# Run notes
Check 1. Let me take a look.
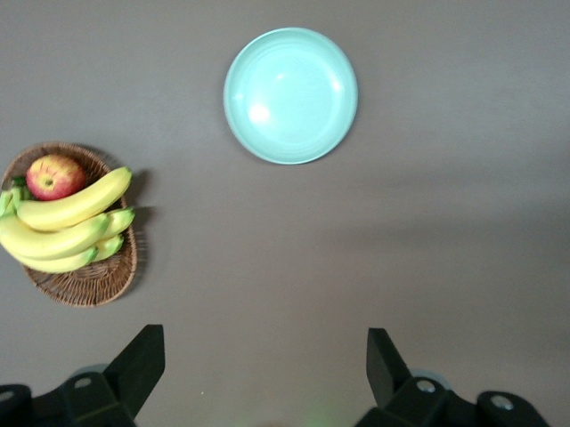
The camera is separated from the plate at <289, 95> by 53.8 centimeters.
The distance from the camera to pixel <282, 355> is 64.0 centimeters.
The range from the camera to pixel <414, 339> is 62.8 centimeters.
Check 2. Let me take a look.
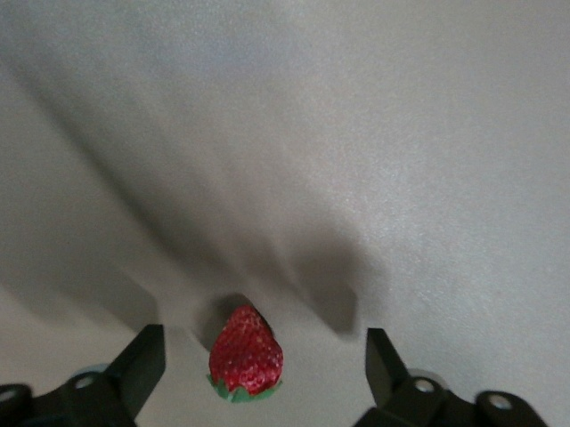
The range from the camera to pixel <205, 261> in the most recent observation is 14.6 centimeters.
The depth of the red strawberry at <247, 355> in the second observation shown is 13.0 centimeters.
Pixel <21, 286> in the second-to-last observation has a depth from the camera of 62.0 centimeters.
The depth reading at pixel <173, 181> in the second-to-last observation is 57.5 centimeters.
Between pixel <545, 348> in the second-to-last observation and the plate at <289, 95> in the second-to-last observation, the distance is 64.4 centimeters.
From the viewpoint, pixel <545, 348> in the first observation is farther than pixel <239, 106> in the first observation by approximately 9.2 centimeters.
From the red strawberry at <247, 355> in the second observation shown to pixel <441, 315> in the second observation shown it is 9.0 centimeters.
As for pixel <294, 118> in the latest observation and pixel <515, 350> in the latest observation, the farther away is pixel <515, 350> in the latest observation.
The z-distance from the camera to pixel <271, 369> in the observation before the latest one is 64.7 centimeters.
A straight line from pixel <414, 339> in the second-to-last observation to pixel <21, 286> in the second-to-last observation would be 72.1 centimeters long.
